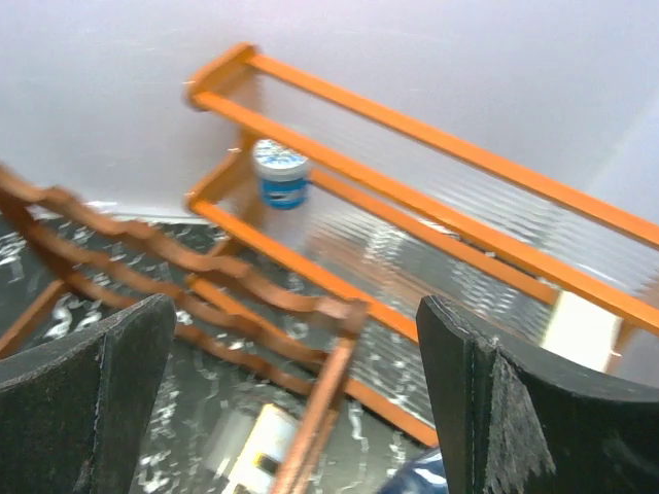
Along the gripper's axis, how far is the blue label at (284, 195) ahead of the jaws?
Around 12.6 in
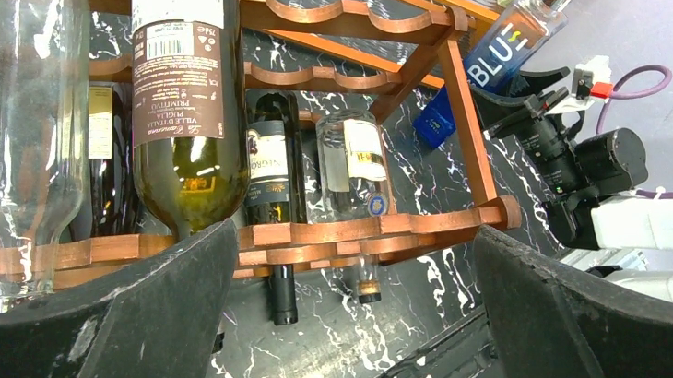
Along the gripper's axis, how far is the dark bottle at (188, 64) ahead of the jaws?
Around 5.2 in
